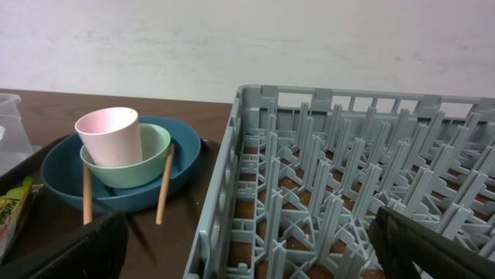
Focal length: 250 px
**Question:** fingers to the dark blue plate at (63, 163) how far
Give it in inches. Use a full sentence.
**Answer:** Measured from the fingertips, the dark blue plate at (63, 163) is 13.8 in away.

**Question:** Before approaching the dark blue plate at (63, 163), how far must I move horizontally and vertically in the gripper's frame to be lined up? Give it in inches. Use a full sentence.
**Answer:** In the gripper frame, pointing the fingers straight at the dark blue plate at (63, 163) calls for a shift of 9.9 in to the left and 4.0 in down.

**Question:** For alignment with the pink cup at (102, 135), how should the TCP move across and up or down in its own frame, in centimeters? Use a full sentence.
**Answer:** The alignment correction needed for the pink cup at (102, 135) in gripper coordinates is 17.1 cm to the left and 4.8 cm down.

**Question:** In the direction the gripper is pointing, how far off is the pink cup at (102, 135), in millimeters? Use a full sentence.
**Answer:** Along the tool axis, the pink cup at (102, 135) sits beyond the tool tip by 198 mm.

